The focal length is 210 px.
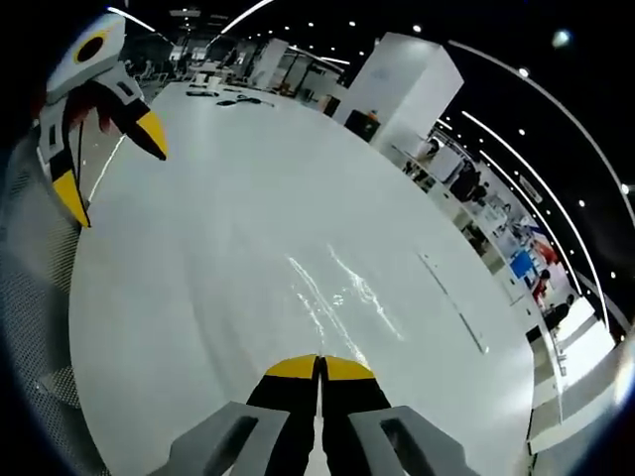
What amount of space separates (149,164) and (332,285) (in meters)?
0.358

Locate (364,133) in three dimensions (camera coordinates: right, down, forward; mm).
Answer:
(552, -1463, 2163)

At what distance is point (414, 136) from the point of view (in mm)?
2074

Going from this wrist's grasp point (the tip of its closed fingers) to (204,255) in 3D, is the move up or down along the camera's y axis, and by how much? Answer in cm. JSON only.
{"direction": "up", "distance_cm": 5.5}

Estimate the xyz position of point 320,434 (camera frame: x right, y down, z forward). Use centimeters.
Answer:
(0.2, 15.1, 12.7)

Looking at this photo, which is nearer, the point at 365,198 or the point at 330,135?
the point at 365,198

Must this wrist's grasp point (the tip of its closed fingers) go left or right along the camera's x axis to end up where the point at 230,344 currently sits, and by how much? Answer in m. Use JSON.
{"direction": "left", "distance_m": 0.087}

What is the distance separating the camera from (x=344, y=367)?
0.091 m

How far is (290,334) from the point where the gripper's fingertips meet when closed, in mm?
76

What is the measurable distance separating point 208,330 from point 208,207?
16.5cm

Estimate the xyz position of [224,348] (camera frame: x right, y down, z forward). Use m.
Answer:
(-0.080, 0.080, 0.152)

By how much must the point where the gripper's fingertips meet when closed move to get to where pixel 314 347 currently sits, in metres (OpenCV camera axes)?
(-0.016, 0.036, 0.064)

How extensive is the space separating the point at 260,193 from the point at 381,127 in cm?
248.2

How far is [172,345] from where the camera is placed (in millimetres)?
129

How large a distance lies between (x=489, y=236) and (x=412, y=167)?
87.26 inches

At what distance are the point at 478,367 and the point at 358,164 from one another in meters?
0.712

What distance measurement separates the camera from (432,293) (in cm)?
35.7

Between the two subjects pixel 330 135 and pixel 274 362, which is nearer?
pixel 274 362

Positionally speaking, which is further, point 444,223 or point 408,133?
point 408,133

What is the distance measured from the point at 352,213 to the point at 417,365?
11.73 inches

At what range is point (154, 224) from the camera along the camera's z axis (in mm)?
187

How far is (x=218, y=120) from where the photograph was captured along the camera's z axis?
0.467m

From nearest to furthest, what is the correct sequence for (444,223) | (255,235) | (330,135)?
(255,235)
(444,223)
(330,135)

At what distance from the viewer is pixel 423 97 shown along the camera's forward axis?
185.1 cm

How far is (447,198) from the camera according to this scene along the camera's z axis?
1867 millimetres

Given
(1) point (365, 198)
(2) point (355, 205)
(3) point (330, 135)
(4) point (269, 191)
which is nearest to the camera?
(4) point (269, 191)

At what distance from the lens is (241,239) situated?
23.8cm
